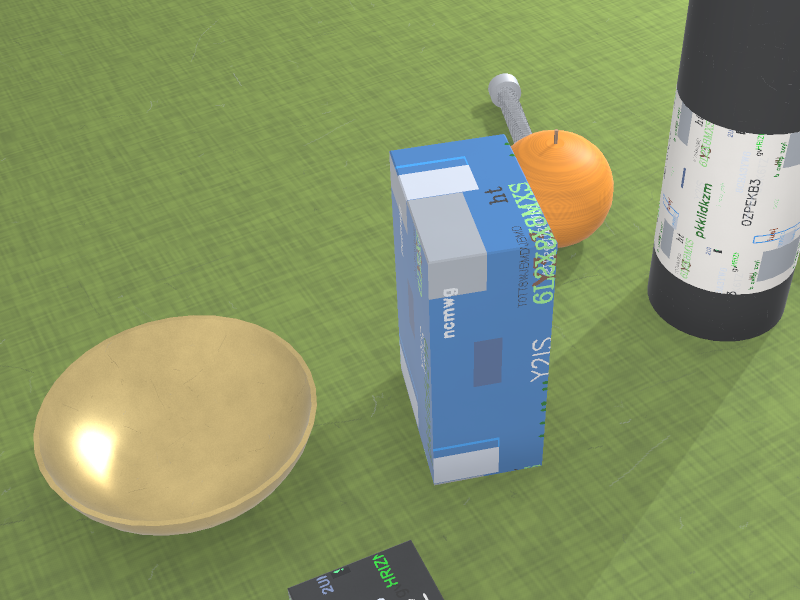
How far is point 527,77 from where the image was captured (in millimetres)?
950

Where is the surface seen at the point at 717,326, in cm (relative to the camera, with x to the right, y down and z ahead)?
(19.8, 1.6, 70.0)

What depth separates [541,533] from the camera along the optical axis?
0.605m

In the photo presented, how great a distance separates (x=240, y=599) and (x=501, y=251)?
22.7 centimetres

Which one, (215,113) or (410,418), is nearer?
(410,418)

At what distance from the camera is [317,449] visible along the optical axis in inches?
25.79

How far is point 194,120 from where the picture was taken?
921 mm

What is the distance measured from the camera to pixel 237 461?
0.645 meters

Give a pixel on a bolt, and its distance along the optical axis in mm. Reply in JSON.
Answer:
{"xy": [510, 104], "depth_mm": 884}

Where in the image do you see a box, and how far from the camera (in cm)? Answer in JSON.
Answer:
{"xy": [473, 305], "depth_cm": 54.5}

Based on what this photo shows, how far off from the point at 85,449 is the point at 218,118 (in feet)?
1.207

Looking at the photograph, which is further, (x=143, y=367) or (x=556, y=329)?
(x=556, y=329)

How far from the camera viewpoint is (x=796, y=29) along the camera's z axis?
0.562 m

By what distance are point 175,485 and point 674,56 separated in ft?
1.913

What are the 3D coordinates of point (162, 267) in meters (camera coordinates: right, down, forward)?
(-0.165, -0.023, 0.783)

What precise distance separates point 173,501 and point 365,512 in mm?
107

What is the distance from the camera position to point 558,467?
0.638 m

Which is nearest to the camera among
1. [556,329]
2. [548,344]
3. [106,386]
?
[548,344]

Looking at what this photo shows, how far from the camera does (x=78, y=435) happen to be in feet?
2.101
